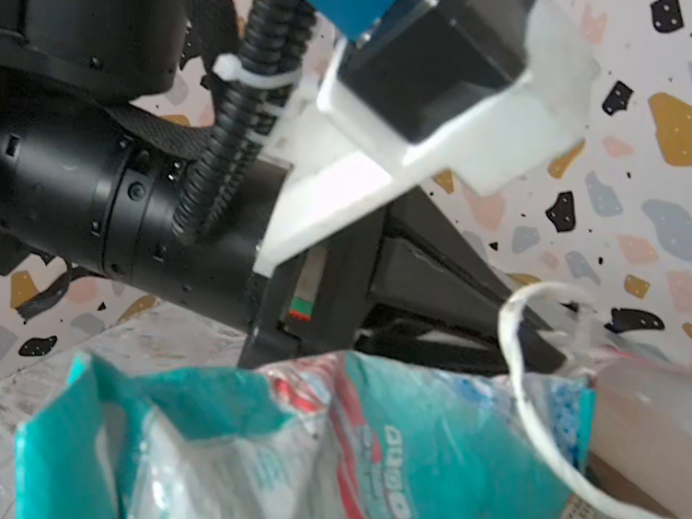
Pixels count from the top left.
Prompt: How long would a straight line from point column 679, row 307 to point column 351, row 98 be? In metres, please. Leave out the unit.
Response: 0.598

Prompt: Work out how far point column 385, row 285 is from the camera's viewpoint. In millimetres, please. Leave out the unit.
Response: 190

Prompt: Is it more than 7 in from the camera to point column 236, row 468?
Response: no

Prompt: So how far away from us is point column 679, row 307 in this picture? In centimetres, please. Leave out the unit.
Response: 65.9

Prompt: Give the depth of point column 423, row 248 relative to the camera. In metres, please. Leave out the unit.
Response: 0.203

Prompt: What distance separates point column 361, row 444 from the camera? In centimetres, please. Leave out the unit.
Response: 10.6

